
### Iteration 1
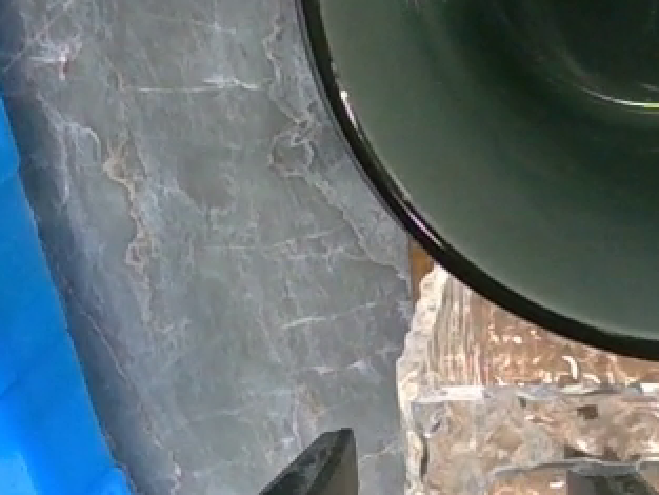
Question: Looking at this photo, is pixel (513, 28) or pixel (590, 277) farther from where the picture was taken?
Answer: pixel (513, 28)

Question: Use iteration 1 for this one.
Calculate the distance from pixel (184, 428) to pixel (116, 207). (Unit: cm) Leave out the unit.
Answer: 6.6


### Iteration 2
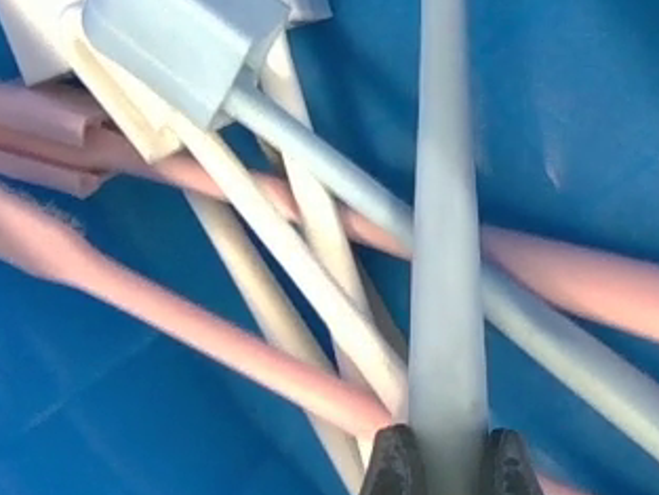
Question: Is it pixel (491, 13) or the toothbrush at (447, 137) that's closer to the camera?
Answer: toothbrush at (447, 137)

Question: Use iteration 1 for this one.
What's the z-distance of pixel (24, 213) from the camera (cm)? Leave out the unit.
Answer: 21.5


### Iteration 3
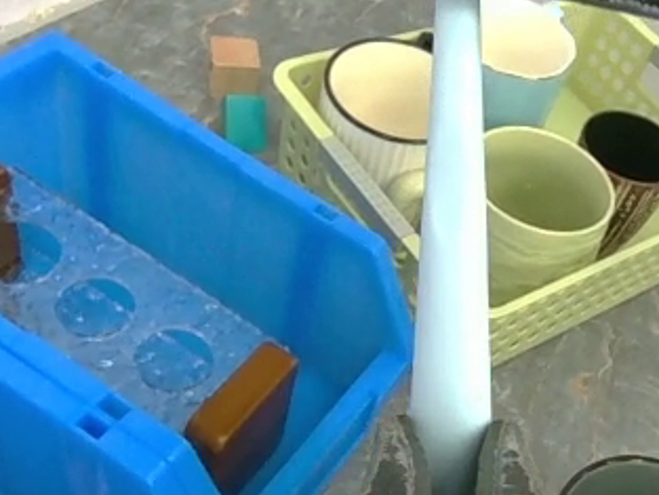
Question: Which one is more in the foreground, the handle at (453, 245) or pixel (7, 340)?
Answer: handle at (453, 245)

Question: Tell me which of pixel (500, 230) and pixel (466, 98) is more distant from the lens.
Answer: pixel (500, 230)

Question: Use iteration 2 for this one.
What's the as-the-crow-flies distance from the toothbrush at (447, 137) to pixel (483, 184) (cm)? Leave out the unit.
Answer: 3.4

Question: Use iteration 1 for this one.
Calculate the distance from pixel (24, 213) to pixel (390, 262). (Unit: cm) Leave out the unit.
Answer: 8.4


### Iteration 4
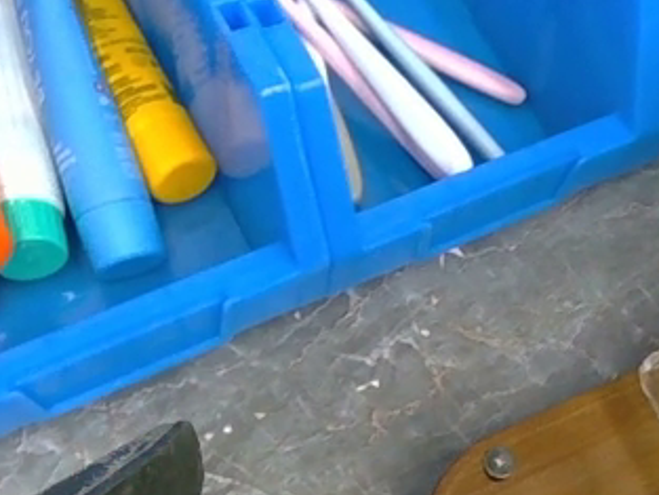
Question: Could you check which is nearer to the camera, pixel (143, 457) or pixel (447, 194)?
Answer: pixel (143, 457)

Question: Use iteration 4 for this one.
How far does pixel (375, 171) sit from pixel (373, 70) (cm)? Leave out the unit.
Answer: 4.4

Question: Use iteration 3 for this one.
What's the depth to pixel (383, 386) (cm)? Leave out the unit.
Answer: 44.6

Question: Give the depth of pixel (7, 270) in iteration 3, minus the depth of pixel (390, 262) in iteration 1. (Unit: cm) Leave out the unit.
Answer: 21.4

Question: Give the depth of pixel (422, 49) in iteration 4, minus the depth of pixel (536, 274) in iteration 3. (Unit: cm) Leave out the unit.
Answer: -7.4

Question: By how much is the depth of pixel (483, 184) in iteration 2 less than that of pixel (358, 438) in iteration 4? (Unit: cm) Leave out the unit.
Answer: 18.7

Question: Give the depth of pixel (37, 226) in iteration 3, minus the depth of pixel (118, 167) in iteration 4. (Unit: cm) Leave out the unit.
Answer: 9.8

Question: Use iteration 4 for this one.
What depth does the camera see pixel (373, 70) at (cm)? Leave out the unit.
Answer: 39.5

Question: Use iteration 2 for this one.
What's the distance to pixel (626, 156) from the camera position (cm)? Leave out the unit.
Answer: 16.0

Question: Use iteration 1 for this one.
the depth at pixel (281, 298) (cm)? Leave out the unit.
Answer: 23.9

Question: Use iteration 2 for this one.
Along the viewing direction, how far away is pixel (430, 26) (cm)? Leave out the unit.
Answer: 14.2

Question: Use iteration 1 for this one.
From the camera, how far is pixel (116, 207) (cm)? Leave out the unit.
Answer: 23.9

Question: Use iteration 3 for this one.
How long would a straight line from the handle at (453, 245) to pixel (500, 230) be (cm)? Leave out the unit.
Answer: 36.3

